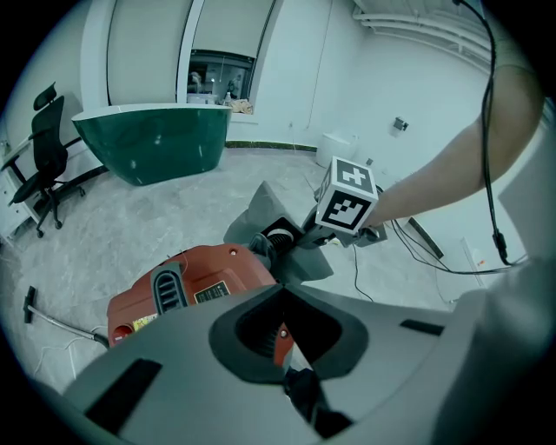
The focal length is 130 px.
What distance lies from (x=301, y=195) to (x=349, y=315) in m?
1.114

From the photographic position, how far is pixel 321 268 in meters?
0.296

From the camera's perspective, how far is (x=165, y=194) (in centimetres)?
74.6

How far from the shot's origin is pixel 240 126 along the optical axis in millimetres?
1360

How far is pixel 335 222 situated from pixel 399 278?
108.1cm

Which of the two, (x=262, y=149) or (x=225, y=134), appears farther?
(x=262, y=149)

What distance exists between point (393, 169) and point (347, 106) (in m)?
1.266

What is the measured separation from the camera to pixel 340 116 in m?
1.762

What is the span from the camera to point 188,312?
2.53 inches

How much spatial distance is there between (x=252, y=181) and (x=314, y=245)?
3.191 ft

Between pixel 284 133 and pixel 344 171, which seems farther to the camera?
pixel 284 133

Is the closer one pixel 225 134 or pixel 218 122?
pixel 218 122

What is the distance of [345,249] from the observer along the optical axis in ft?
2.709

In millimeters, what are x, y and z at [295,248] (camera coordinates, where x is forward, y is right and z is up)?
(300, 33, -61)

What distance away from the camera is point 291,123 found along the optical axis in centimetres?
165.5

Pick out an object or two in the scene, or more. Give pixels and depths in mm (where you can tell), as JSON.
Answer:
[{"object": "green tub", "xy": [152, 148]}, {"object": "grey dust bag", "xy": [261, 209], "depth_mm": 304}, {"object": "office chair", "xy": [43, 165]}, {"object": "red vacuum cleaner", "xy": [187, 283], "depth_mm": 127}]

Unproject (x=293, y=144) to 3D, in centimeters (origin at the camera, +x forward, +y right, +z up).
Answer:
(191.4, 18.7, 122.8)

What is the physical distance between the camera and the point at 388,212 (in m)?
0.175
